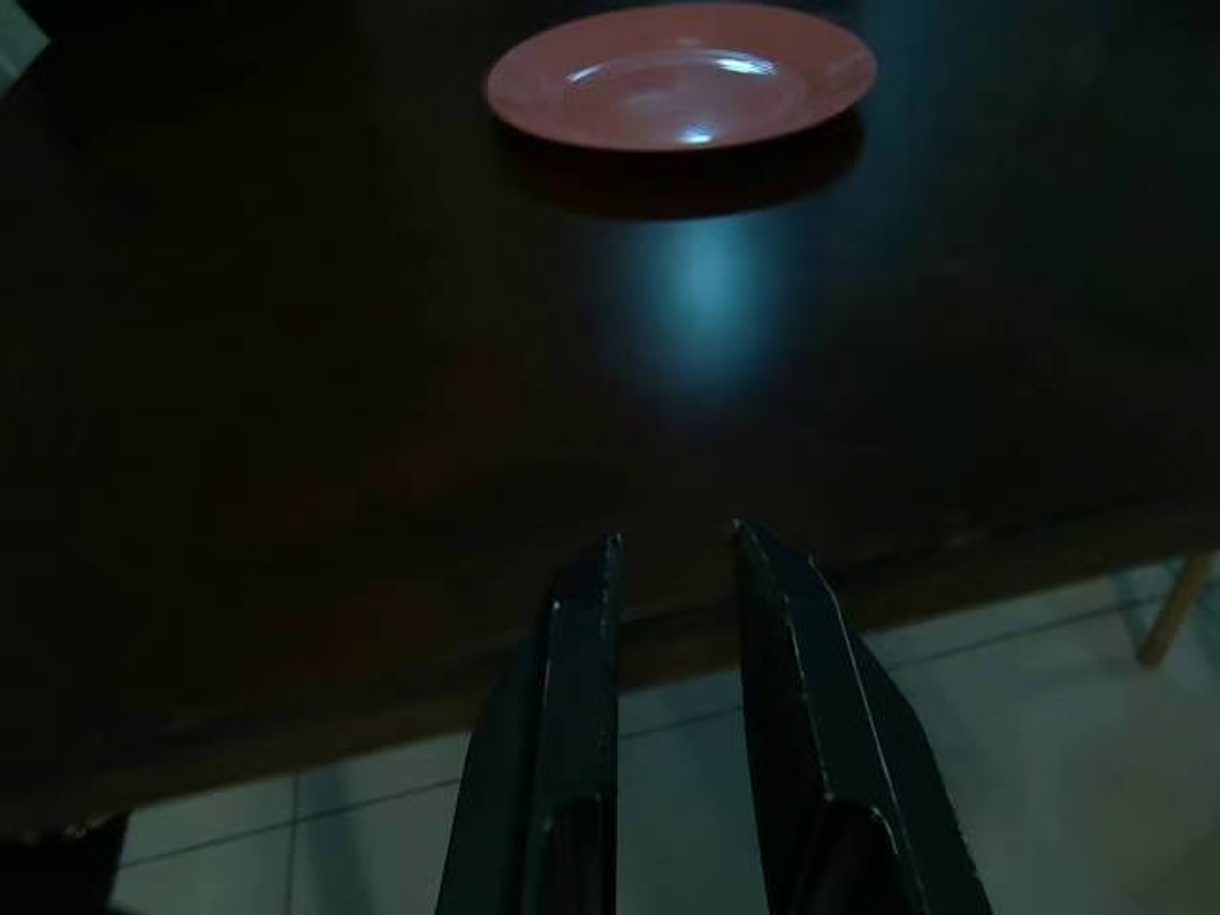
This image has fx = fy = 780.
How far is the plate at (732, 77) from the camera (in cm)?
37.0
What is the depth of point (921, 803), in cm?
6.5
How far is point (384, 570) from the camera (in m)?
0.191
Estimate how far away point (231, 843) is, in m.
0.857
